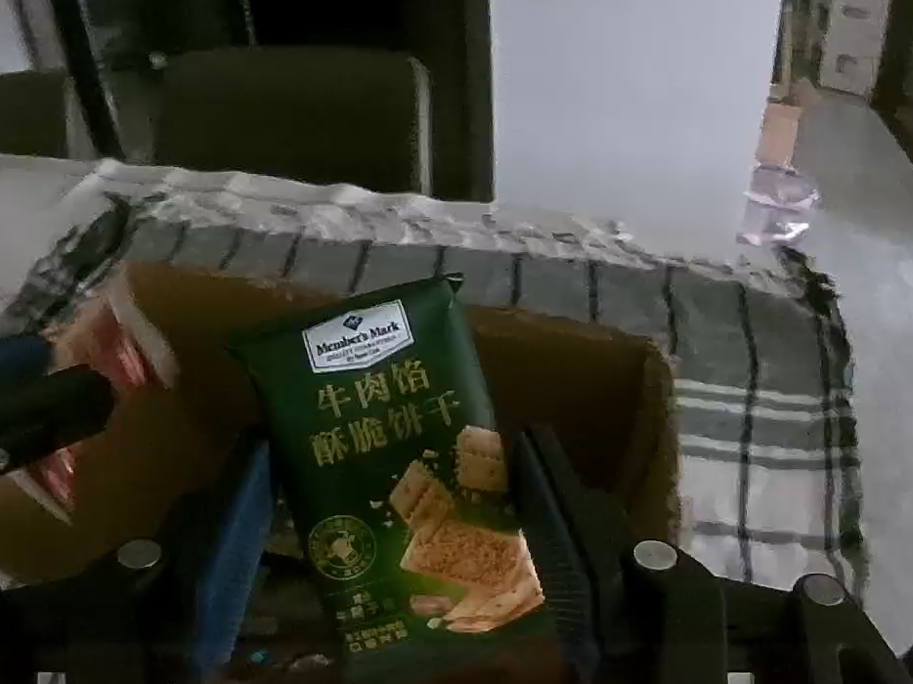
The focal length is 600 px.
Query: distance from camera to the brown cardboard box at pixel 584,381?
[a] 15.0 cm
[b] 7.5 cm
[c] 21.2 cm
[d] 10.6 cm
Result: c
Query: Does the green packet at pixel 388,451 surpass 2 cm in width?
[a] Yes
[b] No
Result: a
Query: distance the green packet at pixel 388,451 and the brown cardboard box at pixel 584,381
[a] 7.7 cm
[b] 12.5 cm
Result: b
